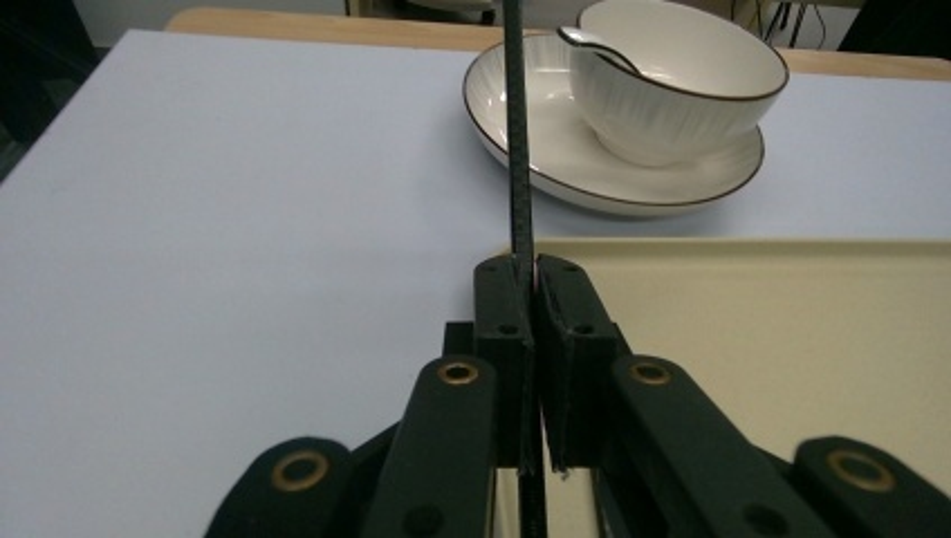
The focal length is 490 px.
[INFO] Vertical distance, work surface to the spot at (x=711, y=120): 2.4 inches
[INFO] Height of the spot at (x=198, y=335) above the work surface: 0.0 inches
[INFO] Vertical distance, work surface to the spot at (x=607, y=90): 2.3 inches
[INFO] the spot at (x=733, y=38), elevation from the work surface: 2.6 inches
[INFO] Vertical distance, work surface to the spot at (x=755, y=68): 2.4 inches
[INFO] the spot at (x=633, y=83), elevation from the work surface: 2.7 inches
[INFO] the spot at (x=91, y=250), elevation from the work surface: 0.0 inches
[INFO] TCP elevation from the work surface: 3.5 inches
